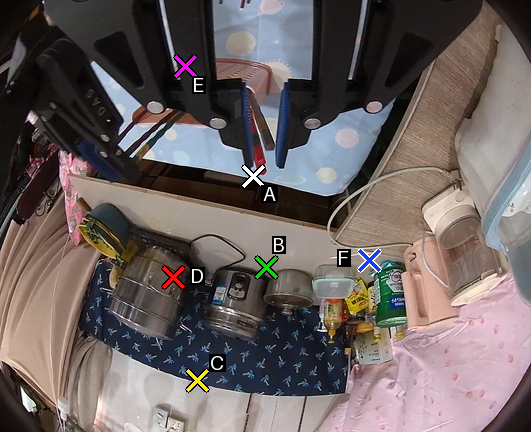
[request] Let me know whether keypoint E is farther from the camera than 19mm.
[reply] Yep.
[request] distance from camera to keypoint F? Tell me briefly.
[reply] Around 606mm.
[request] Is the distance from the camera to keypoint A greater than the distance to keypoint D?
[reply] Nope.
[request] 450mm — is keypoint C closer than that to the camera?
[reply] Nope.
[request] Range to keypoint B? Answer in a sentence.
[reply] I'd estimate 758mm.
